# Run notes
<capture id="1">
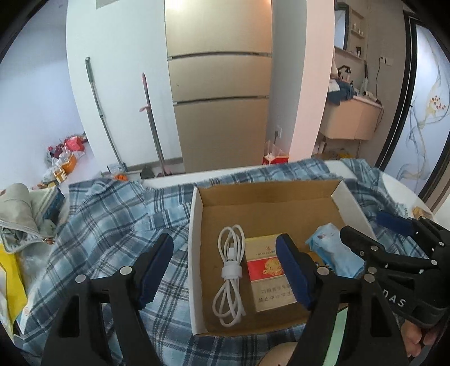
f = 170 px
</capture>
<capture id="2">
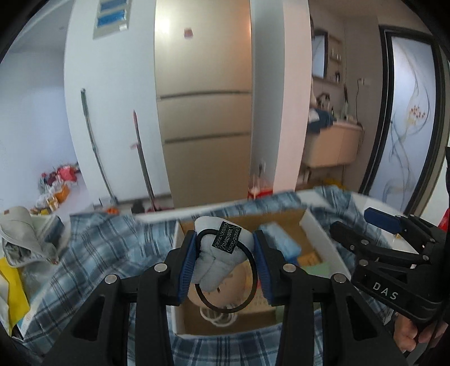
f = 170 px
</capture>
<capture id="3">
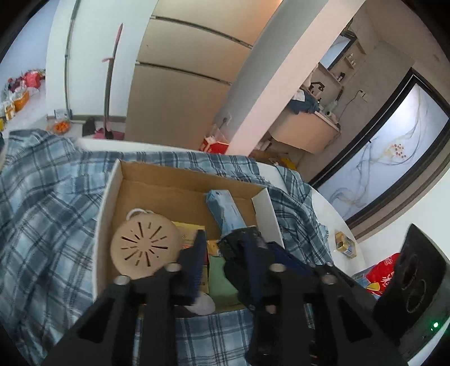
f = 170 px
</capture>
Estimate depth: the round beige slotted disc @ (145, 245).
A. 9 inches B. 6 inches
B
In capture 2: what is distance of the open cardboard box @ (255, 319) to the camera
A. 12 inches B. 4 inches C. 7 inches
C
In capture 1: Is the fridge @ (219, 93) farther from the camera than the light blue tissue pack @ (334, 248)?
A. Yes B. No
A
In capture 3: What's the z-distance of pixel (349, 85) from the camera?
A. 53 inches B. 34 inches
A
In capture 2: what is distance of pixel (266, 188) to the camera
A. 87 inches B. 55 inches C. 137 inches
B
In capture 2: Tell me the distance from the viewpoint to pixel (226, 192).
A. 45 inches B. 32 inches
A
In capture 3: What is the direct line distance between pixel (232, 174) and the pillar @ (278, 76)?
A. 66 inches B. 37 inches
B
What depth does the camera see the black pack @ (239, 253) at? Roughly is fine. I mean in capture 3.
5 inches
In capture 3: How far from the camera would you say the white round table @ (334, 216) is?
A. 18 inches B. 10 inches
A
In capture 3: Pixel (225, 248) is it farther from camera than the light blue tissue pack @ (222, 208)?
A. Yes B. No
B
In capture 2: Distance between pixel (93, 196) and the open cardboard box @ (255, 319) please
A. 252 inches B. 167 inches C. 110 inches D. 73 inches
D
